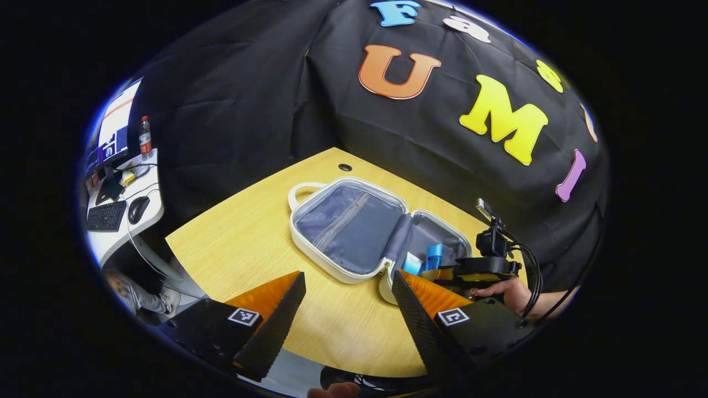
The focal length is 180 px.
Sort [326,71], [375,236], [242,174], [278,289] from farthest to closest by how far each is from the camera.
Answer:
1. [242,174]
2. [326,71]
3. [375,236]
4. [278,289]

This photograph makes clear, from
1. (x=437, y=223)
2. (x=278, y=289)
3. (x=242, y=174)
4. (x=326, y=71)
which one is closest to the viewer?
(x=278, y=289)

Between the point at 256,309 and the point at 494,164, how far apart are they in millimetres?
740

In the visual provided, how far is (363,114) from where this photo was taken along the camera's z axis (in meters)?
0.601

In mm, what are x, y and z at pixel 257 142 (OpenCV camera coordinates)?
(-424, -295, 658)

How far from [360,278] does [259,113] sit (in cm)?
75.9

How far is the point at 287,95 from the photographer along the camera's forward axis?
593 millimetres

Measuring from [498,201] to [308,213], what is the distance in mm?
706

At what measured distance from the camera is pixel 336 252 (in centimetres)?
28.0

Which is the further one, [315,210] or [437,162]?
[437,162]

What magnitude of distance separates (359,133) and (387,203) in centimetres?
38.5

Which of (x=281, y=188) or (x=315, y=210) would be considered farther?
(x=281, y=188)

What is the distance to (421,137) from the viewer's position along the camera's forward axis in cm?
56.3

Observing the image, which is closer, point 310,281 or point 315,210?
point 310,281

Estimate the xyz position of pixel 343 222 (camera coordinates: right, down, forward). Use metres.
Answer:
(-0.019, 0.047, 0.340)

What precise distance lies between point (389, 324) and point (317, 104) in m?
0.874

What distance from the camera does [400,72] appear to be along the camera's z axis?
1.503 feet

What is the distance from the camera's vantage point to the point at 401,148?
2.020 feet

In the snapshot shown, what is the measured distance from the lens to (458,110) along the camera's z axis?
17.83 inches

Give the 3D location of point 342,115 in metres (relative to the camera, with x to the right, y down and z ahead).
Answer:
(-0.043, -0.394, 0.633)

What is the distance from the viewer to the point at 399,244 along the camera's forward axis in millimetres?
320

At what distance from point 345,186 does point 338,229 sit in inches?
5.69

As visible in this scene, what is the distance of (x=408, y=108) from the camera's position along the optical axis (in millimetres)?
528
